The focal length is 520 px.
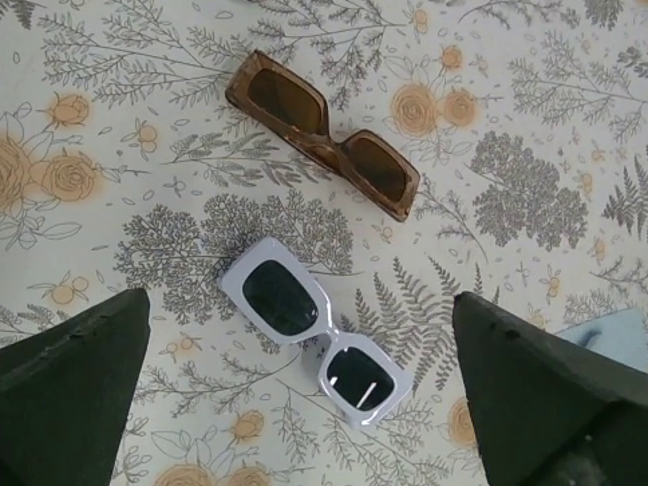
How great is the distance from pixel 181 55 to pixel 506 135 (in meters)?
0.26

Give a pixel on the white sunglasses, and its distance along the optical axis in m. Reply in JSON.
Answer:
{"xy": [280, 297], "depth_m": 0.318}

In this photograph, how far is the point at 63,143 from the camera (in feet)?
0.96

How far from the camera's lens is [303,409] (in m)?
0.35

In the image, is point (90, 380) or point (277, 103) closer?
point (90, 380)

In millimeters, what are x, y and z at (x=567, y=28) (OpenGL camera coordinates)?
(208, 183, -447)

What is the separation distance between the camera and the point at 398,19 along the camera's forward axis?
0.38 metres

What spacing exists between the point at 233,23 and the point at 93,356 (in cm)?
27.9

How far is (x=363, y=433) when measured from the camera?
0.37 m

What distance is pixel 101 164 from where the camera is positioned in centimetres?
30.0

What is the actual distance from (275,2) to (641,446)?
341mm

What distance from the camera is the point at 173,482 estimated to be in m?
0.32

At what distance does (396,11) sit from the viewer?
1.248ft

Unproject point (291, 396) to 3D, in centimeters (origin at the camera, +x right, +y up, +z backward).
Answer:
(-2.2, -10.1, -34.6)

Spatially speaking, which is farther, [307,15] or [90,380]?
[307,15]

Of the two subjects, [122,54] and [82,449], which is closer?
[82,449]

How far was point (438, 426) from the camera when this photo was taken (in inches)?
15.40

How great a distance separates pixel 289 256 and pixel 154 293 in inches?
3.33

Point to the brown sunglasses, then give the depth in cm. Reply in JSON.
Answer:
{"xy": [324, 133], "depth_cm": 32.8}
